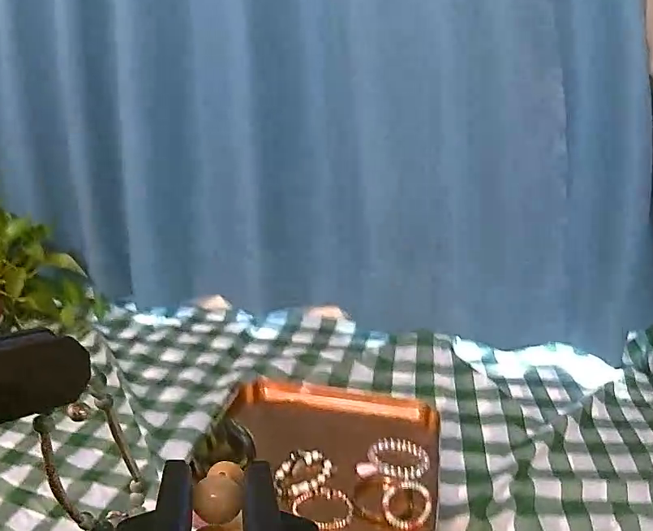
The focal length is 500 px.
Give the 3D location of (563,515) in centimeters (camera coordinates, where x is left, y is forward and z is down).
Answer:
(-24.7, 40.8, 22.6)

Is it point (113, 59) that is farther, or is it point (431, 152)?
point (113, 59)

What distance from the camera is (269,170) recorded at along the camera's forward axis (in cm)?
77.1

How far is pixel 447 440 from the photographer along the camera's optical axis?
0.535 m

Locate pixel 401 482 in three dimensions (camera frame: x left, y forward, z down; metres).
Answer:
(-0.081, 0.461, 0.210)

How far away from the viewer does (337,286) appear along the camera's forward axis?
0.838 metres

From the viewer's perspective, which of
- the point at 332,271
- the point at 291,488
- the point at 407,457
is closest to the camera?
the point at 291,488

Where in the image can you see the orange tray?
(327, 422)

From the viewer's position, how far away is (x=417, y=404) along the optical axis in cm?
58.9

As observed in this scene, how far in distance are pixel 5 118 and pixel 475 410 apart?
3.172 ft

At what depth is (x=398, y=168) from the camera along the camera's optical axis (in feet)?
2.299

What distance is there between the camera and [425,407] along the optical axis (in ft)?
1.915

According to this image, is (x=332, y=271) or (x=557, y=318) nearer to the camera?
(x=557, y=318)

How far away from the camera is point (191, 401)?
23.27 inches

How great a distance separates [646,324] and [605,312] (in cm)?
12.0

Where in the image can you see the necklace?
(96,521)

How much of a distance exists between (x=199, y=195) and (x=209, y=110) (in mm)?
150

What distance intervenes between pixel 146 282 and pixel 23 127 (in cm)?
39.6

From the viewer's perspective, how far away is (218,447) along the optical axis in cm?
47.6
